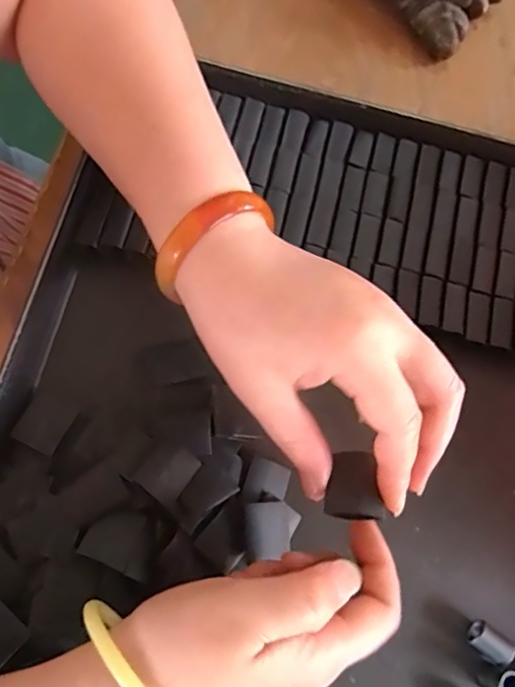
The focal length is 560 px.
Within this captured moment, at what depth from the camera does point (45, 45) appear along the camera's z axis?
29.5cm

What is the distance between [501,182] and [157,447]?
0.284 meters

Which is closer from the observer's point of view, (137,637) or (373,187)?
(137,637)

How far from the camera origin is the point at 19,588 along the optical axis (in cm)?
26.4

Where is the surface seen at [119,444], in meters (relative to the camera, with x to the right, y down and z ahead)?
(-0.074, 0.055, 0.292)

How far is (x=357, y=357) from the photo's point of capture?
0.225 meters

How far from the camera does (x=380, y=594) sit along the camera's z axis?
227 millimetres

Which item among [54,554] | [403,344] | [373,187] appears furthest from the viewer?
[373,187]

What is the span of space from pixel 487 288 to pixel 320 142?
0.464 feet

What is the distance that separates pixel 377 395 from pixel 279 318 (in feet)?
0.160

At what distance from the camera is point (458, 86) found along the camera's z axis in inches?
17.50

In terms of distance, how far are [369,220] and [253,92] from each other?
0.381ft

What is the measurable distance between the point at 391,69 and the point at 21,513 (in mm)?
394

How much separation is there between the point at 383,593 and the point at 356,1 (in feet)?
1.396

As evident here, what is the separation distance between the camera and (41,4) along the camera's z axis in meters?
0.289

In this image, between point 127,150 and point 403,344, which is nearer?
point 403,344

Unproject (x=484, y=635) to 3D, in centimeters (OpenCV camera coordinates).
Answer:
(11.7, 15.2, 29.0)

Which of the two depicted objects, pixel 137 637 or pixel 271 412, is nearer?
pixel 137 637

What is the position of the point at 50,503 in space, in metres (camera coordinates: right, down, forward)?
(-0.107, 0.083, 0.276)

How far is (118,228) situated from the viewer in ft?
1.110

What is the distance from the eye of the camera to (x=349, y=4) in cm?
46.1

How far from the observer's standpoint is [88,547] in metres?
0.263

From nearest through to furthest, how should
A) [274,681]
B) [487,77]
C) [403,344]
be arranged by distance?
[274,681] < [403,344] < [487,77]
